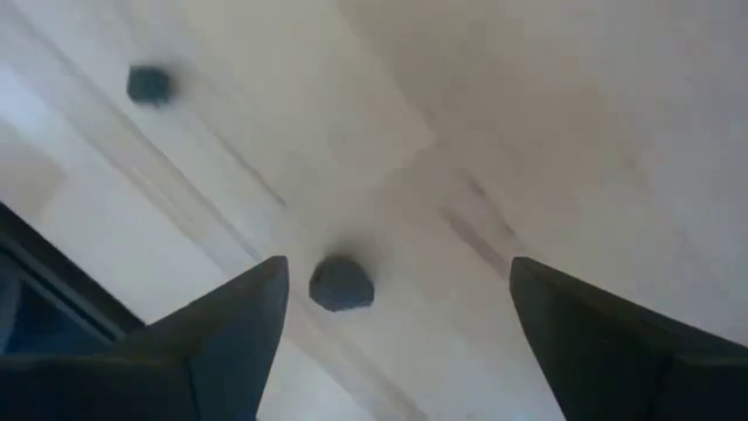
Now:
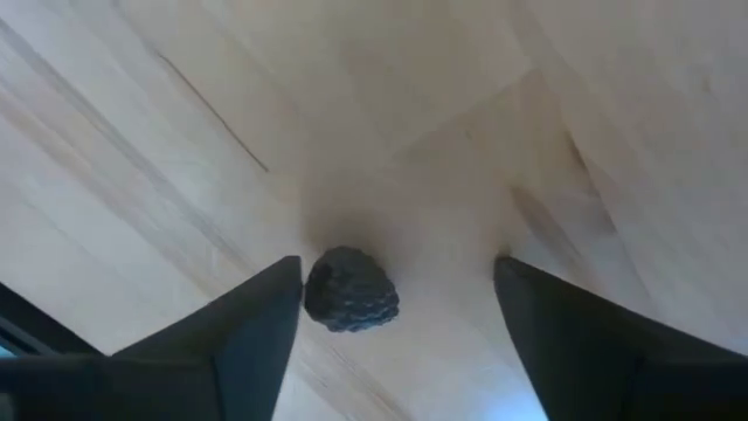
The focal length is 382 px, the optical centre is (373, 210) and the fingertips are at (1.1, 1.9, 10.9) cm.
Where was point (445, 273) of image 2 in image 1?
[408, 269]
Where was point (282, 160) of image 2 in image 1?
[298, 202]
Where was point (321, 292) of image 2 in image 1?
[319, 284]
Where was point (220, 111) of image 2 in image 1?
[261, 175]
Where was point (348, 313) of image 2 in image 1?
[337, 299]
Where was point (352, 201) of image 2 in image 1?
[343, 224]
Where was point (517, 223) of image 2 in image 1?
[449, 233]
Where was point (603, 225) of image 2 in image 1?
[505, 230]
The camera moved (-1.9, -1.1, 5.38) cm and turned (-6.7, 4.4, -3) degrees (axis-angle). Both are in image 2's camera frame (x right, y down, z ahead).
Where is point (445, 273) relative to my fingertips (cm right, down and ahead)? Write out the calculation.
Same point in image 1: (408, 269)
Lens distortion: small
With the camera's turn undone = (408, 269) rotated by (6.7, -4.4, 3) degrees = (376, 225)
Shift in x = 376 - 445 = -69 px
Pixels from centre = 376 - 373 = 3 px
Depth = (focal length * move right - pixels from centre * move ahead) / shift = (382 * (-1.9) - 3 * 5.38) / (-69) = (-725.8 - 16.14) / (-69) = -741.94 / (-69) = 10.8 cm
Right of the camera = (x - centre x) * depth / focal length = (445 - 373) * 10.8 / 382 = 2.0 cm
Down from the camera = (y - centre y) * depth / focal length = (273 - 210) * 10.8 / 382 = 1.8 cm
Offset = (right, down, depth) - fingertips = (2.0, 1.8, 10.8) - (1.1, 1.9, 10.9) = (0.9, -0.1, -0.1) cm
If I closed now, would that point be between the fingertips? yes
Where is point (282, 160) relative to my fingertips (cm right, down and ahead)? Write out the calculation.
Same point in image 1: (298, 202)
Lens distortion: small, but there's too little parallax to triangulate reliably
Depth by eye: about 9.6 cm
Right of the camera = (x - centre x) * depth / focal length = (282 - 373) * 9.6 / 382 = -2.3 cm
Down from the camera = (y - centre y) * depth / focal length = (160 - 210) * 9.6 / 382 = -1.3 cm
Offset = (right, down, depth) - fingertips = (-2.3, -1.3, 9.6) - (1.1, 1.9, 10.9) = (-3.4, -3.2, -1.3) cm
If I closed now, would that point be between the fingertips? no
